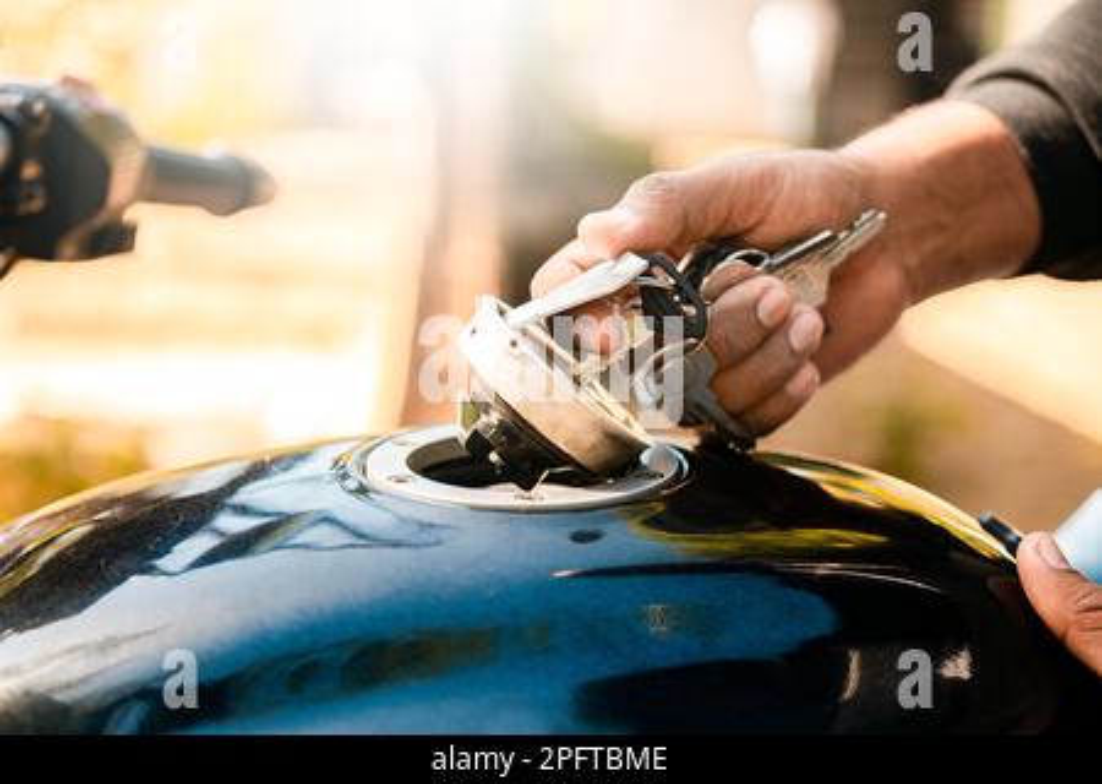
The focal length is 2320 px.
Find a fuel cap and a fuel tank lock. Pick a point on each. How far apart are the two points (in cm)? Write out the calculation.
Fuel cap: pixel (539, 405), depth ≈ 68.5 cm
Fuel tank lock: pixel (486, 481), depth ≈ 74.8 cm
Offset in the image plane ≈ 3.0 cm
Depth offset = 74.8 - 68.5 = 6.3 cm
Distance = sqrt(offset in the image plane^2 + depth offset^2) = sqrt(3.0^2 + 6.3^2) = 7.0 cm
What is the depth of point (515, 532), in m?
0.67
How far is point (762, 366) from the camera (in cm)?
85.8
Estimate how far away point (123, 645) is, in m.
0.64
